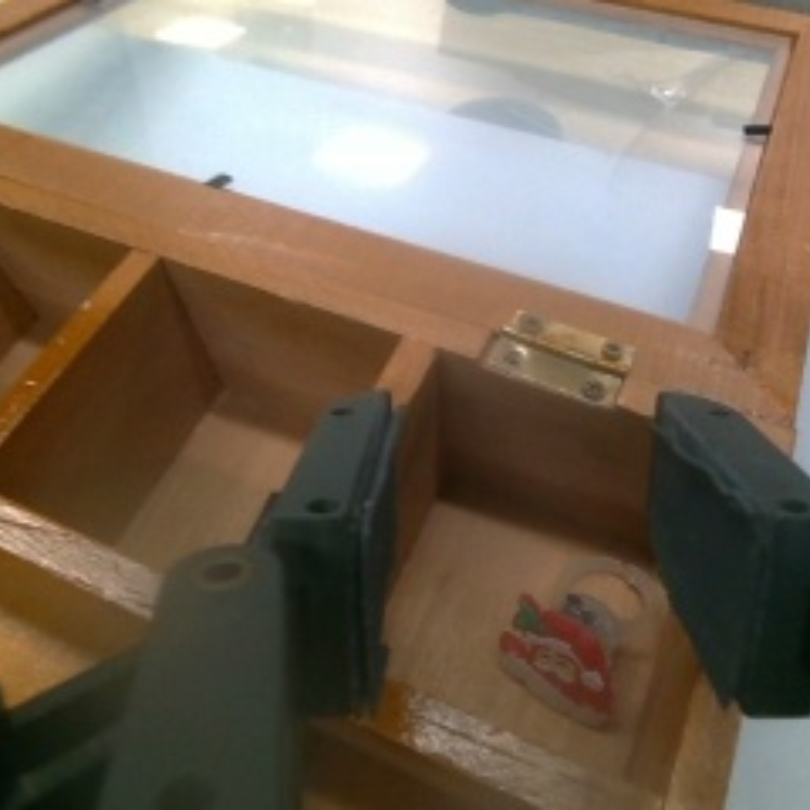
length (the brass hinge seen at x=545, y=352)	2.5 centimeters
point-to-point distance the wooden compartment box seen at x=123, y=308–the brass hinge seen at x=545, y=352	8.3 centimeters
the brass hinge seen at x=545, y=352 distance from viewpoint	13.6 centimeters
